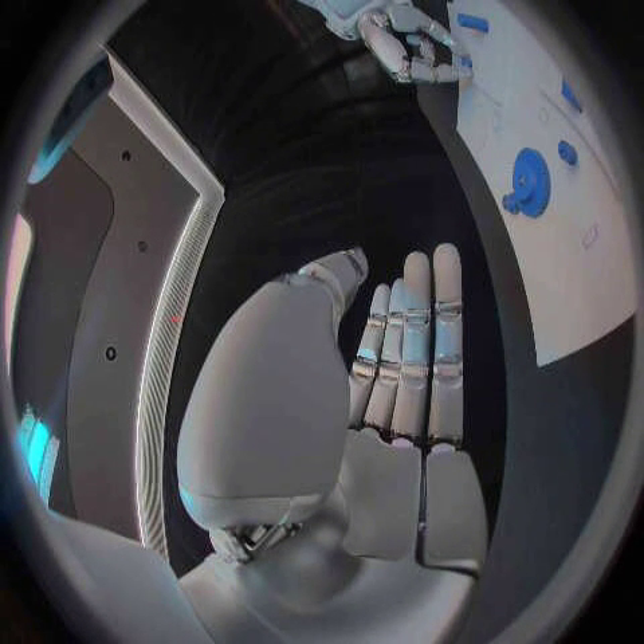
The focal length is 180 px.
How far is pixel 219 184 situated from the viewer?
4.506ft

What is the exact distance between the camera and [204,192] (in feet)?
4.098

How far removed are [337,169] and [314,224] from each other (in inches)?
11.78

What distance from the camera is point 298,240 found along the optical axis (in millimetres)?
801

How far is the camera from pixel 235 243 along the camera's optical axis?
108.2 cm

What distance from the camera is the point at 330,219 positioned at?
748 mm

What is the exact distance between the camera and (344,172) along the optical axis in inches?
31.02

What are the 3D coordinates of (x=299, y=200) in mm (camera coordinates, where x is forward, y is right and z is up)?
(883, -130, 520)

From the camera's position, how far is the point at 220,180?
137.4 centimetres

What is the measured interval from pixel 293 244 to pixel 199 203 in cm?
115.6

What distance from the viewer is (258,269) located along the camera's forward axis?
885mm

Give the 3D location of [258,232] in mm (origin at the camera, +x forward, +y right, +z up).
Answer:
(981, -388, 422)

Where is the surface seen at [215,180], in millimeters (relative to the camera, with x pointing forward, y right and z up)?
(1322, -1015, 1061)

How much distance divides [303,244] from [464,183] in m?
0.643

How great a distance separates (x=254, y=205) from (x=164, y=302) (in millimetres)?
876

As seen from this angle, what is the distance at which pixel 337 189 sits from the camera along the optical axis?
0.779m

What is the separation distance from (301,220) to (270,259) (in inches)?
8.49
